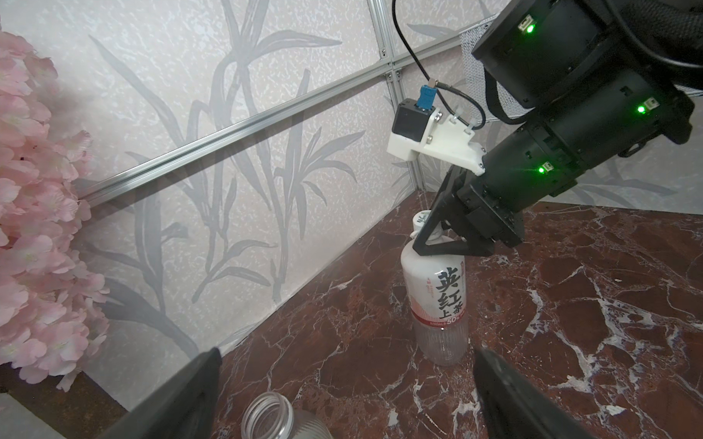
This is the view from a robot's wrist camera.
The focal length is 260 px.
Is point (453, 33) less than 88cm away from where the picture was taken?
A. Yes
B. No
A
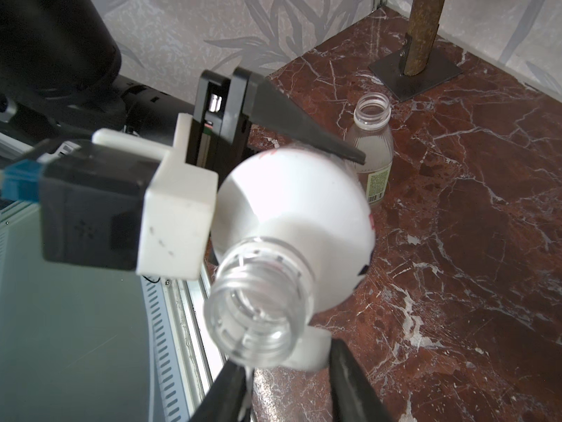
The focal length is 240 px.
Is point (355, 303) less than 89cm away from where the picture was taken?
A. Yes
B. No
A
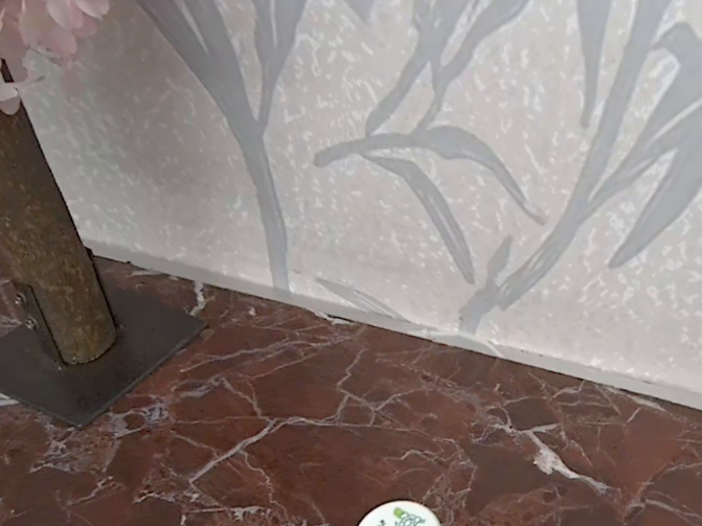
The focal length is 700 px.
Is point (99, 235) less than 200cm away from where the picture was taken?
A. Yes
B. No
A
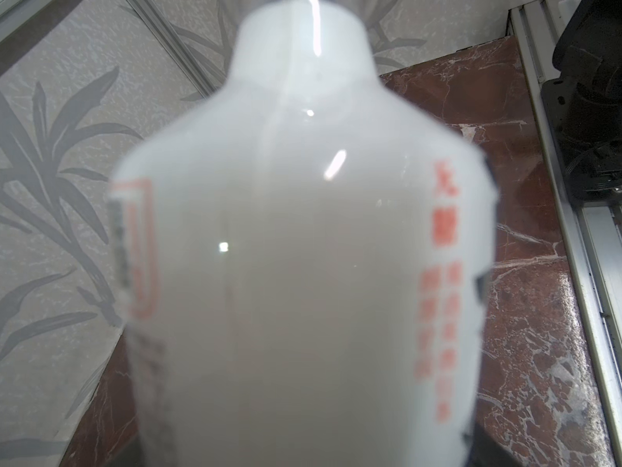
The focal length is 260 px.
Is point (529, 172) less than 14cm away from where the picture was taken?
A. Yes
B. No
B
